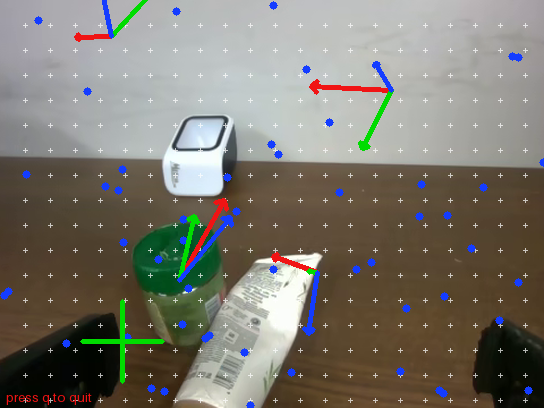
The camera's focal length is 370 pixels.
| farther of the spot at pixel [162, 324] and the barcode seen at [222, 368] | spot at pixel [162, 324] |
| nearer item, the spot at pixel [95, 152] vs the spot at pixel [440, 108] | spot at pixel [440, 108] |
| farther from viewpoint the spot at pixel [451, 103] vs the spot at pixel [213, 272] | spot at pixel [451, 103] |
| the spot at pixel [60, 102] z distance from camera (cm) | 69 |
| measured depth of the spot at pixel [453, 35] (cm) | 49 |
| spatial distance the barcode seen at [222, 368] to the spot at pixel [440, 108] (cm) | 49 |
